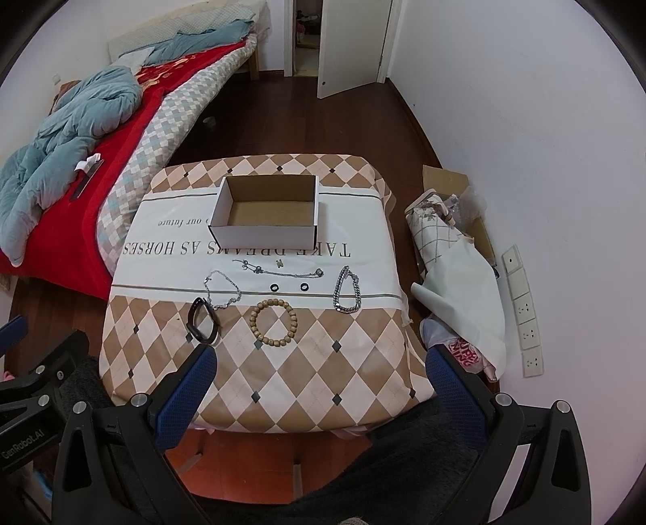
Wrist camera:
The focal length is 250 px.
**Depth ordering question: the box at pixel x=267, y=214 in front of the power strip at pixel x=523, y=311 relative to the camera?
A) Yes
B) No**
A)

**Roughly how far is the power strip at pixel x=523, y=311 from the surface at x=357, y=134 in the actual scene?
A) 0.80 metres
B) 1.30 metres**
B)

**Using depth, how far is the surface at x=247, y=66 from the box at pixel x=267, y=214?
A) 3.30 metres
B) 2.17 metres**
B)

